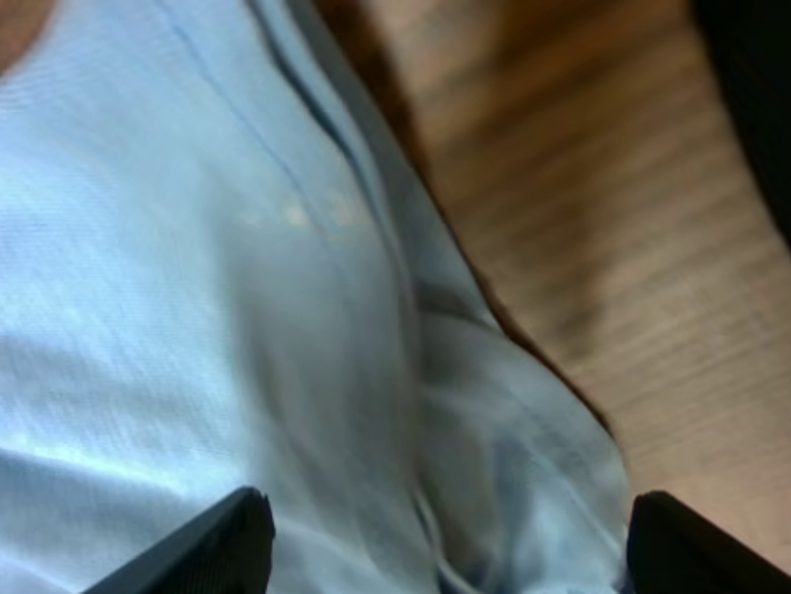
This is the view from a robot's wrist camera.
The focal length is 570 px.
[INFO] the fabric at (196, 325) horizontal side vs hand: Left.
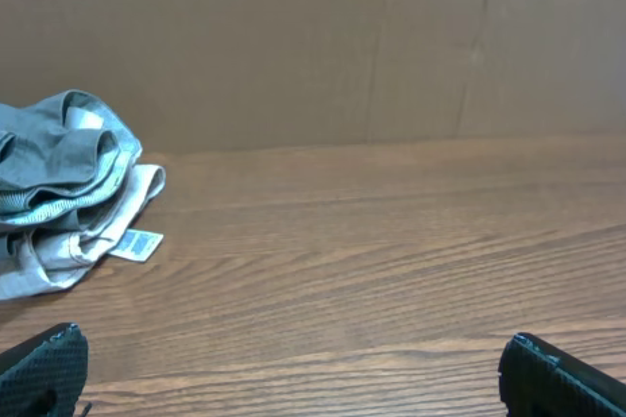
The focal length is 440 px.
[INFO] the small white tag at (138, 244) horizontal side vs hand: Left.
